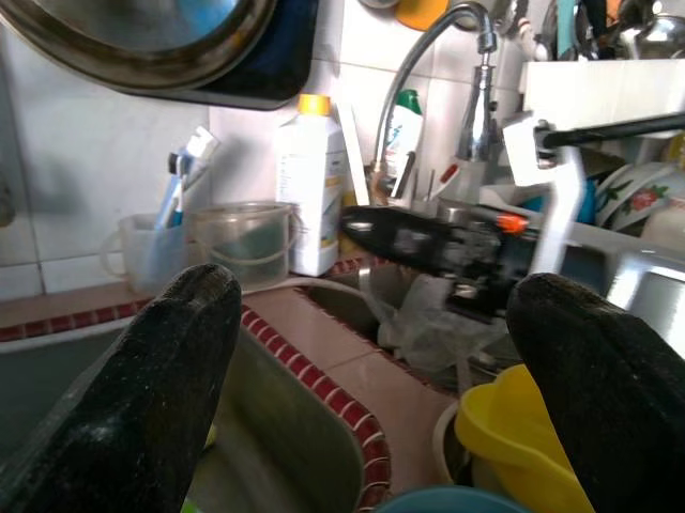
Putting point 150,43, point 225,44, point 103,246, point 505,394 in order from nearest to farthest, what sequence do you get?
1. point 505,394
2. point 150,43
3. point 225,44
4. point 103,246

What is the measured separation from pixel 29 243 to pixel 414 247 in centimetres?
41.3

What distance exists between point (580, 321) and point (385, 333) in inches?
22.33

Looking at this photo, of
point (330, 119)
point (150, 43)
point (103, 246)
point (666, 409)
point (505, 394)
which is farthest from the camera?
point (330, 119)

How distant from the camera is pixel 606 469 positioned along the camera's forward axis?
69mm

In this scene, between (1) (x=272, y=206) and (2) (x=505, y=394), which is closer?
(2) (x=505, y=394)

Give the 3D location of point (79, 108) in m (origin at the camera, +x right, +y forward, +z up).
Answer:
(-0.264, 0.424, 0.146)

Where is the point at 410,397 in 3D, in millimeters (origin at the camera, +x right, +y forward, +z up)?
(52, 345, -114)

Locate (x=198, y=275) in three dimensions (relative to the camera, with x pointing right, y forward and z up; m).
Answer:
(-0.031, 0.092, -0.004)

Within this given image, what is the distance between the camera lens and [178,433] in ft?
0.22

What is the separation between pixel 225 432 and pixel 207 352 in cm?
43.7

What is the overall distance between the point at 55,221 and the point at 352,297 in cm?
36.1

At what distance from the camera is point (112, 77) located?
0.40 meters

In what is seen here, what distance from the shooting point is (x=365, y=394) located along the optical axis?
34.4 cm

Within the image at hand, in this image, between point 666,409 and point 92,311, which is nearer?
point 666,409

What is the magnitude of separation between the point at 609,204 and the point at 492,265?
61.1 centimetres

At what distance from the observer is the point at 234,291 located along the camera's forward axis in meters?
0.10

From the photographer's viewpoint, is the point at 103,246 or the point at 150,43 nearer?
the point at 150,43

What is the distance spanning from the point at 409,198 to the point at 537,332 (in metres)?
0.59

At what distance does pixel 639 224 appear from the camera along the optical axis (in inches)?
25.51

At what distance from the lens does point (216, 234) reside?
17.77 inches

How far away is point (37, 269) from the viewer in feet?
1.46

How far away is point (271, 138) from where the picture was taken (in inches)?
22.17
